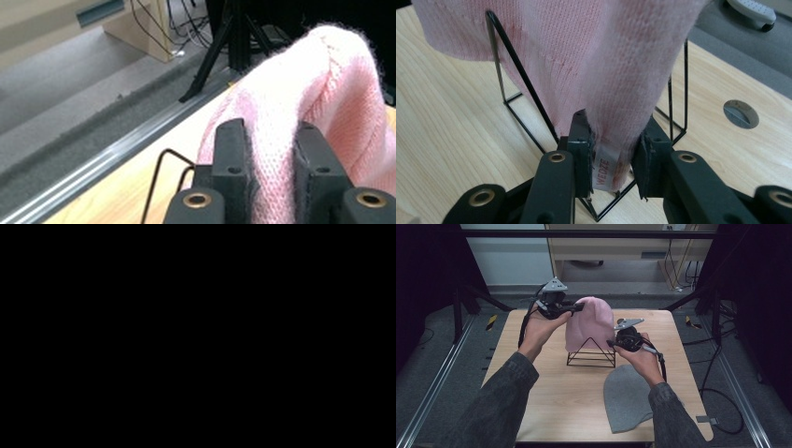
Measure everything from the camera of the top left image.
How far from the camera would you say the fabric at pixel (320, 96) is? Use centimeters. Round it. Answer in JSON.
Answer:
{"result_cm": 11}
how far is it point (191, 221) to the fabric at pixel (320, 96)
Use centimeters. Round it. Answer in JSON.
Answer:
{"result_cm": 7}
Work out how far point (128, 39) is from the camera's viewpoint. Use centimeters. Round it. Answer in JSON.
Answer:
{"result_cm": 192}
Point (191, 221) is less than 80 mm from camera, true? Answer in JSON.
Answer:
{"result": true}
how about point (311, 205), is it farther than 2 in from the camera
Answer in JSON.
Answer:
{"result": true}
